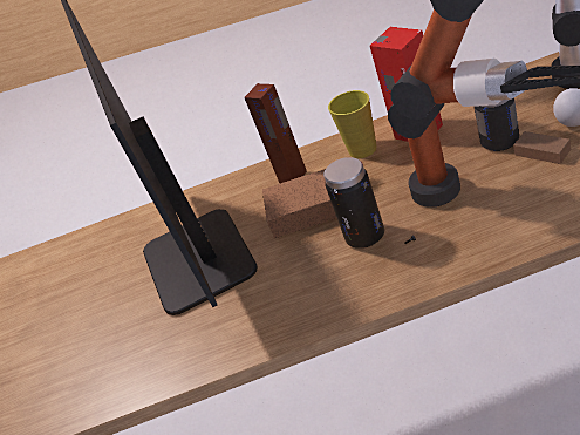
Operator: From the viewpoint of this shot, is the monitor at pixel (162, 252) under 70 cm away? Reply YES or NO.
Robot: NO
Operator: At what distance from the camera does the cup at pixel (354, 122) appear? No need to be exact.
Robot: Approx. 139 cm
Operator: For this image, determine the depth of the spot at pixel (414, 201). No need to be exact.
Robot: Approx. 130 cm
